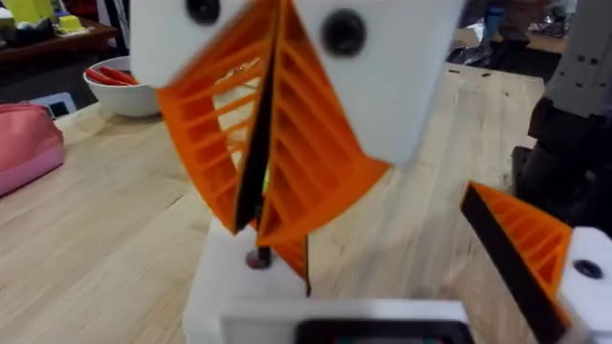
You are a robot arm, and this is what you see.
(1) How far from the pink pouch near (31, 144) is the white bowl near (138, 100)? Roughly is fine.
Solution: About 16 centimeters.
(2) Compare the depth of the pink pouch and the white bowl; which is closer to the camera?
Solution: The pink pouch.
